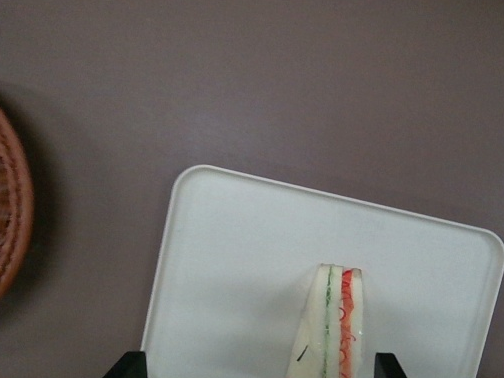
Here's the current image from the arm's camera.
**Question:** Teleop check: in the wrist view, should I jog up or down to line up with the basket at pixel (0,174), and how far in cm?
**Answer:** up by 7.4

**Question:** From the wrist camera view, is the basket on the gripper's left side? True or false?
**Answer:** true

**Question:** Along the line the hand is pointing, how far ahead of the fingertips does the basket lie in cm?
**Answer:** 24.7

